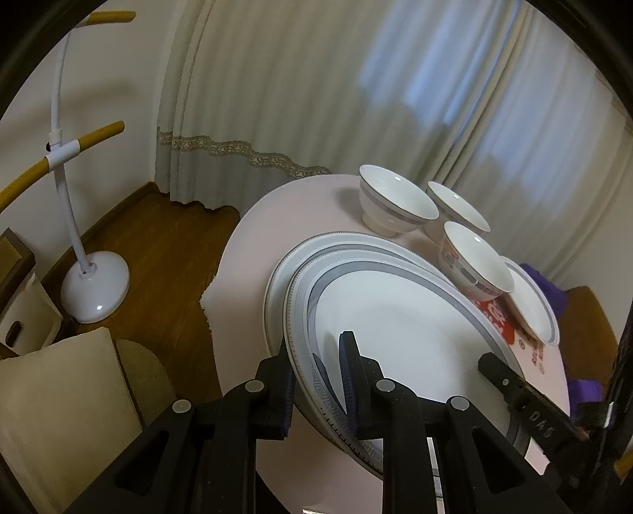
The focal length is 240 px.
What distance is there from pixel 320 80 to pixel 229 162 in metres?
0.53

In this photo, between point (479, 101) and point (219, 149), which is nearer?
point (479, 101)

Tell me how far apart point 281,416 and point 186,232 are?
4.166 feet

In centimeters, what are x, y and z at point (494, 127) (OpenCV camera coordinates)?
(69.9, -59.8, 64.8)

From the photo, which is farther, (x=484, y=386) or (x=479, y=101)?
(x=479, y=101)

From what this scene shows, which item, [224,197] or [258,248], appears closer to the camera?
[258,248]

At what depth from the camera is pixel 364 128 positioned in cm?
81.4

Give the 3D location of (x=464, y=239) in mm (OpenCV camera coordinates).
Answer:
(210, -58, 305)

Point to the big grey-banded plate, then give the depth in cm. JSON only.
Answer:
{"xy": [396, 336], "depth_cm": 16.9}

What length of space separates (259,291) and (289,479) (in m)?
0.13

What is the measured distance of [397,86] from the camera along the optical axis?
672 millimetres

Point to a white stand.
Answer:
(67, 158)

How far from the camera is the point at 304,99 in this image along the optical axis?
0.76m

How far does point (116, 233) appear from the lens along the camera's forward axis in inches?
37.65

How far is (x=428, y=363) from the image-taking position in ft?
0.53

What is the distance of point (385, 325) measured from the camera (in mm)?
171

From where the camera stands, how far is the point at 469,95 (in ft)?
1.98

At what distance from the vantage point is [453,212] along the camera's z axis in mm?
315

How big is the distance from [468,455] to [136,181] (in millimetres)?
1476
